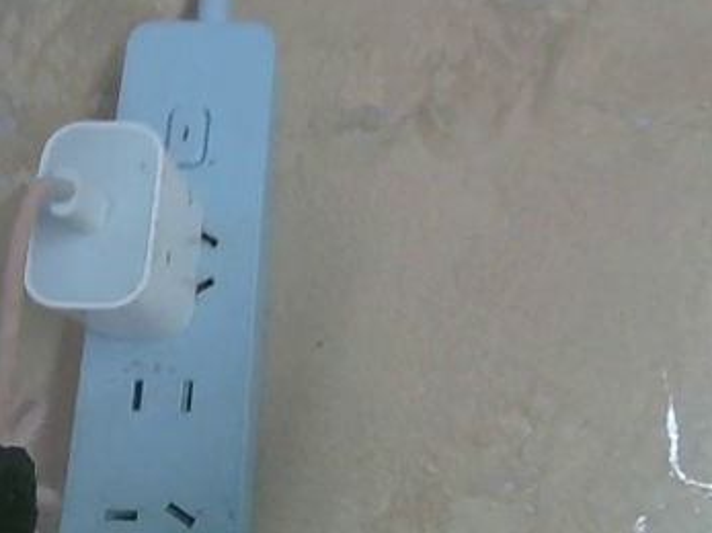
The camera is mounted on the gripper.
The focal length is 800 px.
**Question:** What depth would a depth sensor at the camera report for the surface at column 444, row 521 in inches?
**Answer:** 8.8 in

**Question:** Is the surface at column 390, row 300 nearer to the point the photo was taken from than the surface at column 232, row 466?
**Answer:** no

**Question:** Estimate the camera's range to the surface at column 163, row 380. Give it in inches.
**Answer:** 8.2 in

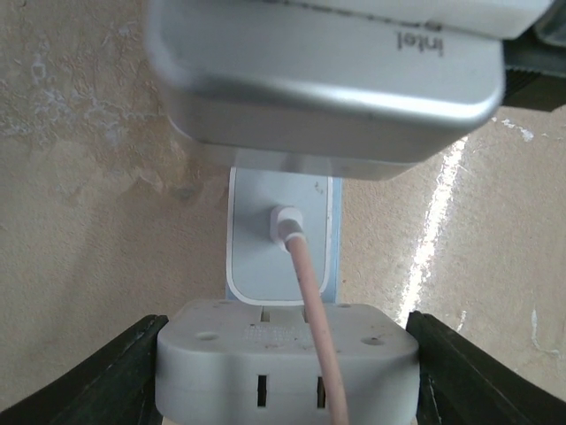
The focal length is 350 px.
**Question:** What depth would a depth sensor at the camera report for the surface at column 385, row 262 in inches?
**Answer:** 6.6 in

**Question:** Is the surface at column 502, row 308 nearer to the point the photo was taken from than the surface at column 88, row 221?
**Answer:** no

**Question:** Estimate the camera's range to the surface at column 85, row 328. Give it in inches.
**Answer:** 5.9 in

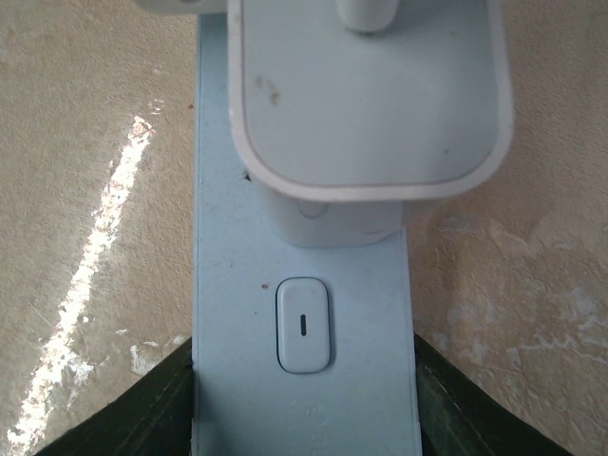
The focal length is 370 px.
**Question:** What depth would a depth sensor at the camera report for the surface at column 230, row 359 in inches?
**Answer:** 2.8 in

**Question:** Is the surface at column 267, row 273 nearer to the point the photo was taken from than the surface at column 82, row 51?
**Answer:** yes

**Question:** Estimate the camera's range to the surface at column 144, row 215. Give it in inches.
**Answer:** 4.2 in

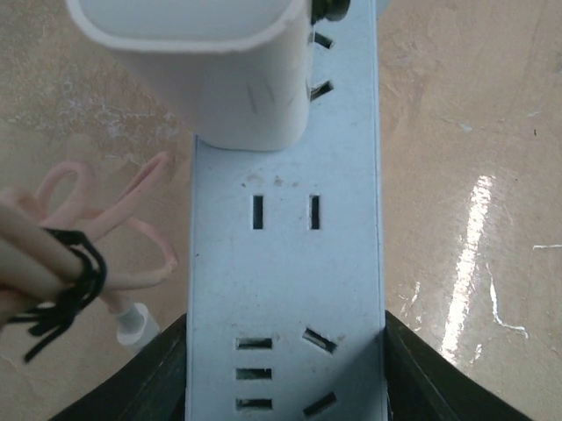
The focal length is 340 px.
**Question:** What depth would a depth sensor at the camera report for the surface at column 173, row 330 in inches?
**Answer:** 3.0 in

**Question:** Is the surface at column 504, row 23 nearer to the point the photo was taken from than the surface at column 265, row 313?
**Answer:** no

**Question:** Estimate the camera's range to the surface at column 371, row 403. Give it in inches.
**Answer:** 2.9 in

